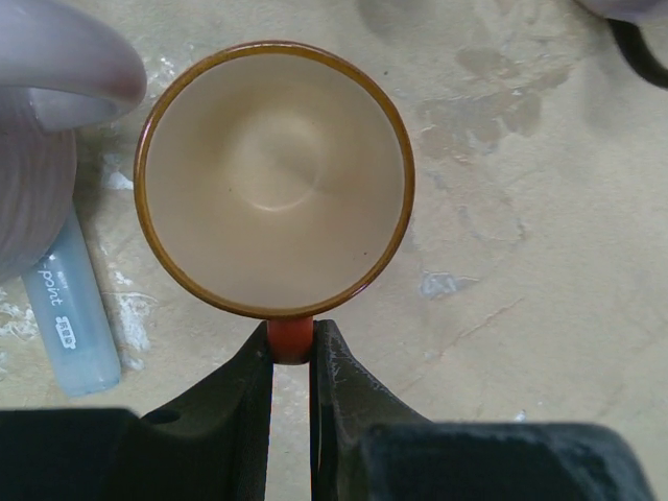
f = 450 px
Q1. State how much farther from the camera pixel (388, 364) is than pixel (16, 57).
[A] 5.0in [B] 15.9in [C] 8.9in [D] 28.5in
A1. A

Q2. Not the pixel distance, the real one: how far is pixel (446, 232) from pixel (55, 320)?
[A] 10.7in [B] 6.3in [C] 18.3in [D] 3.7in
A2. B

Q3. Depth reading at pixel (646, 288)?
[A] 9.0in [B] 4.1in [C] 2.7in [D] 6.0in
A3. A

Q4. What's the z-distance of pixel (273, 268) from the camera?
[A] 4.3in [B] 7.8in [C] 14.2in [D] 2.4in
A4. A

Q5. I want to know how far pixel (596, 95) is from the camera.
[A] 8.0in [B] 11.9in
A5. A

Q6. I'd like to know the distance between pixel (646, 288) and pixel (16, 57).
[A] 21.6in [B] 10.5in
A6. B

